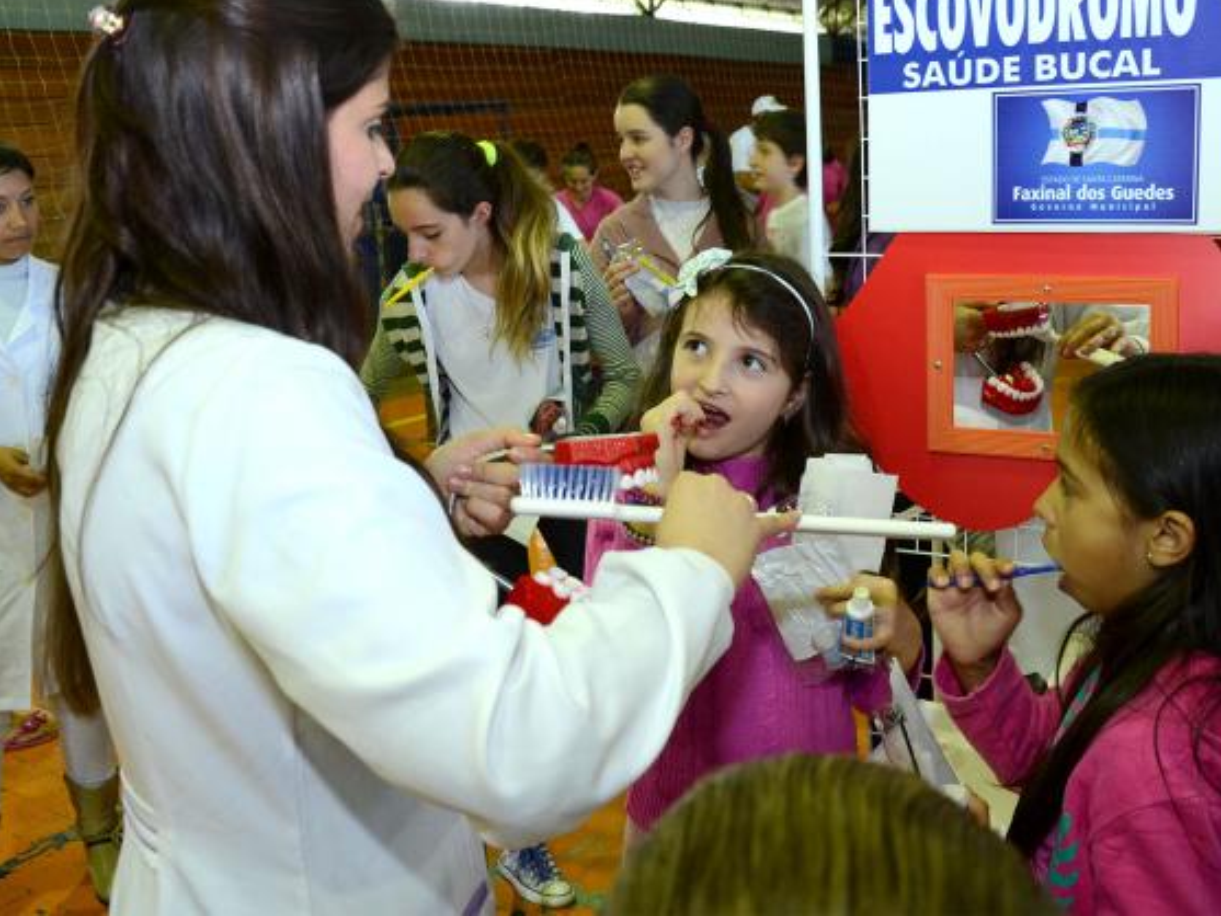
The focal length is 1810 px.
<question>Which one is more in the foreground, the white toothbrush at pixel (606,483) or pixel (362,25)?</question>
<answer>pixel (362,25)</answer>
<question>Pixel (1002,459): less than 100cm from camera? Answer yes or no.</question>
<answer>no</answer>
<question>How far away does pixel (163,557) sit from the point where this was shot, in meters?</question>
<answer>1.297m</answer>
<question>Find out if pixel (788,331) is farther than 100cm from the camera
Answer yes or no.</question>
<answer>yes</answer>
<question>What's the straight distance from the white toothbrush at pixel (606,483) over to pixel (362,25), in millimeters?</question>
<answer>530mm</answer>
